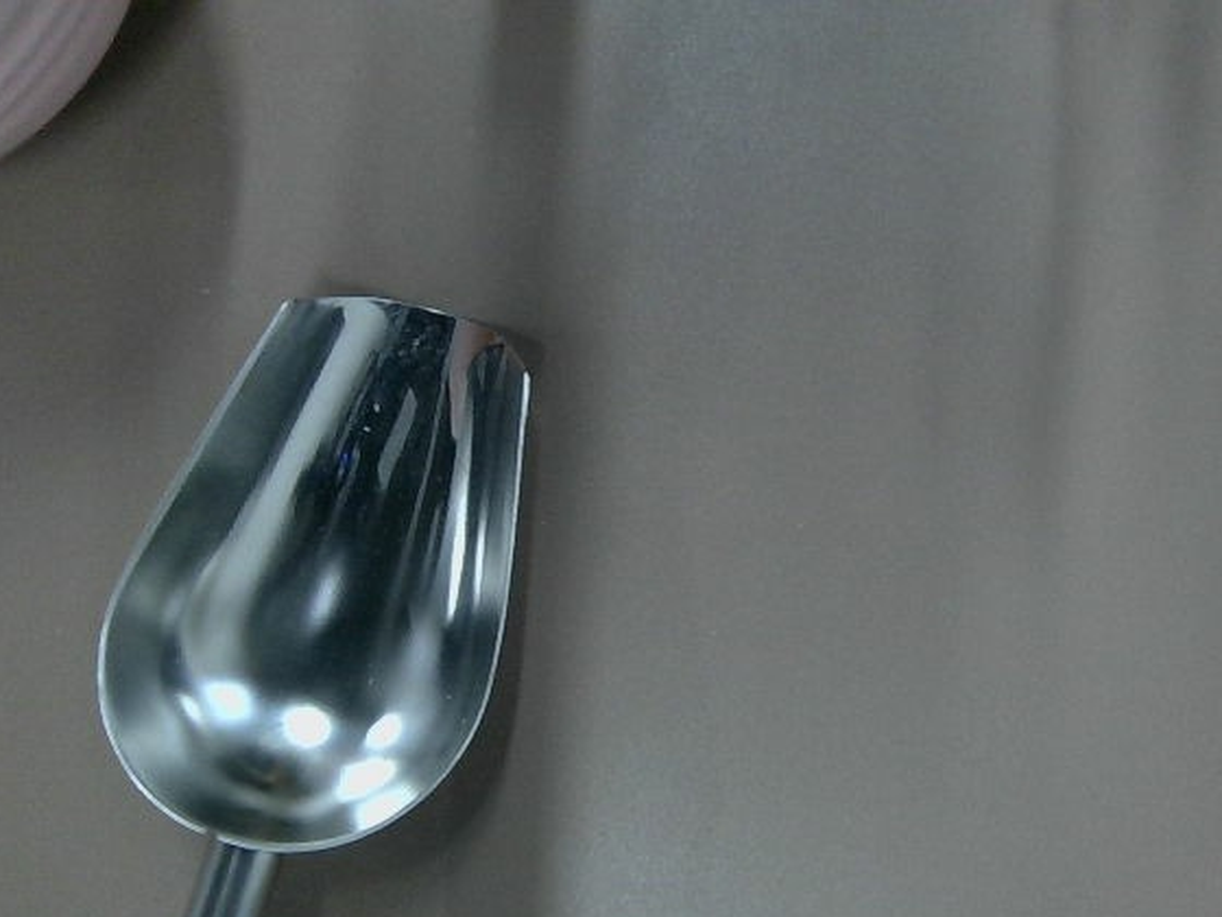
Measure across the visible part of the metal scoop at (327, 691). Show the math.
Real span ≈ 9.6 cm
Opposite edges: (120, 579), (455, 761)
Span in pixels = √((455 - 120)² + (761 - 579)²) = 381 px
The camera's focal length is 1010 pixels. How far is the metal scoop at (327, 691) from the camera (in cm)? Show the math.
Depth = focal length · real span / span in pixels = 1010 · 9.6 / 381 = 25.4 cm
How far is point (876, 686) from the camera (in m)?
0.29
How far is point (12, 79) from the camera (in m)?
0.24
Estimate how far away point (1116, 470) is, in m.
0.29
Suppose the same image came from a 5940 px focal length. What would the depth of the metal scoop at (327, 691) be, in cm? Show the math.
Depth = focal length · real span / span in pixels = 5940 · 9.6 / 381 = 149.7 cm
